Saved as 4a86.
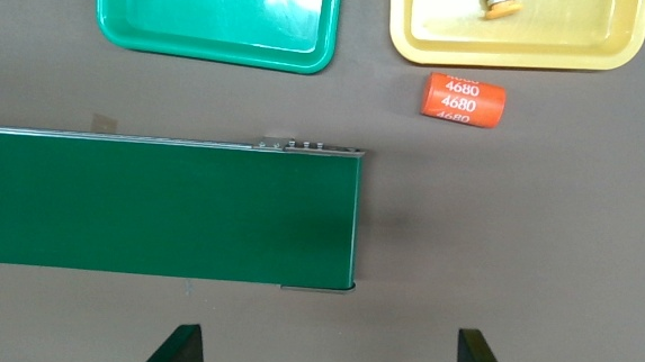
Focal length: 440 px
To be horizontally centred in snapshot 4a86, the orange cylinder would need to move left.
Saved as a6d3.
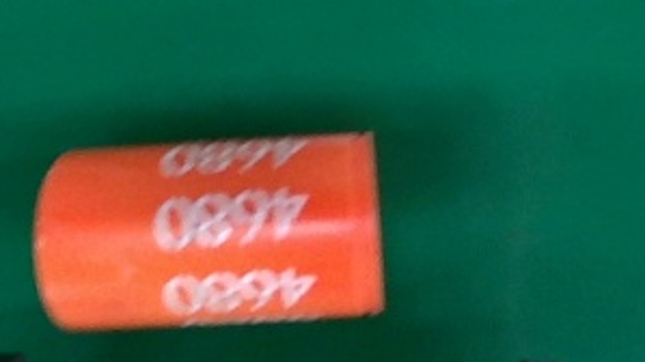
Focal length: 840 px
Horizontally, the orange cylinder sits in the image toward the left.
